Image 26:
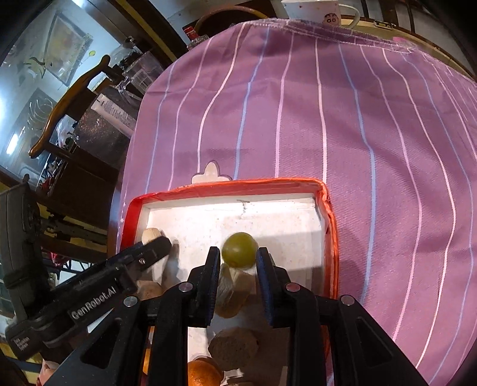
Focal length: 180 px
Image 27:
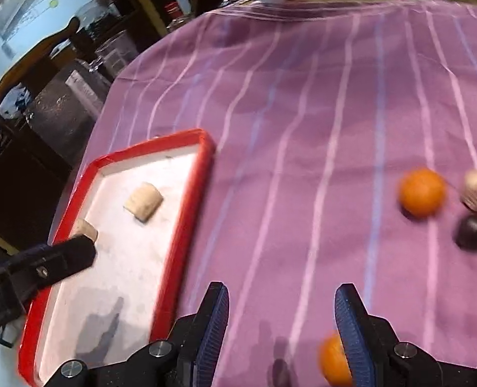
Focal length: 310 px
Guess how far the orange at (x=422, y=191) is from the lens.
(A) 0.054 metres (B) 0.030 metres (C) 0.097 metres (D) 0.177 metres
D
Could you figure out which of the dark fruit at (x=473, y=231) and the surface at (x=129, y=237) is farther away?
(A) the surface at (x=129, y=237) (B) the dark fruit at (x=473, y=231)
A
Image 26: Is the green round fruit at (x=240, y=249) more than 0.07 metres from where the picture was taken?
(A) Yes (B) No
A
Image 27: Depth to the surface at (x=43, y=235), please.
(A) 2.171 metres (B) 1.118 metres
B
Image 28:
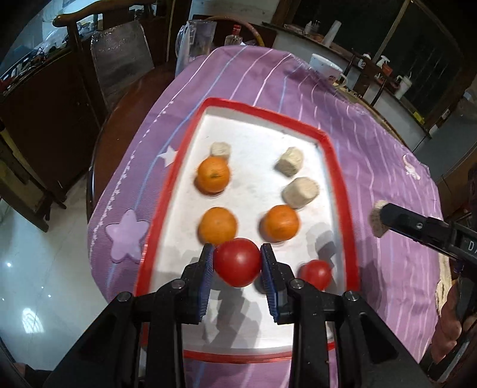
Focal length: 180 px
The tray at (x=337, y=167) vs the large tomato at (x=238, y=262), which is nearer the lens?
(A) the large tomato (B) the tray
A
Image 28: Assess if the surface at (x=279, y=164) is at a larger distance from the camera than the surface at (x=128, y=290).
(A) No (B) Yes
B
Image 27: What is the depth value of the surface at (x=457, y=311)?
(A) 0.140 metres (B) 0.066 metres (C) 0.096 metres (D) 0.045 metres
A
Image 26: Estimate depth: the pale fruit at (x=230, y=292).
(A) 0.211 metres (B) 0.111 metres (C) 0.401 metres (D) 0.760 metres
B
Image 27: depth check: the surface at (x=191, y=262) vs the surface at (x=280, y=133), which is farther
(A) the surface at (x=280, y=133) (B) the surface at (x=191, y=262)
A
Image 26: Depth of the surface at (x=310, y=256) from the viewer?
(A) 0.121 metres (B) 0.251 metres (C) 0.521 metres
A
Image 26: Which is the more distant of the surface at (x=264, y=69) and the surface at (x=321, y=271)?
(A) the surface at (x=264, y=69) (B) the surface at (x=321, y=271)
A
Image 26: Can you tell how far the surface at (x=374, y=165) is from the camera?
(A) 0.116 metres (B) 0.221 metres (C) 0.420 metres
A
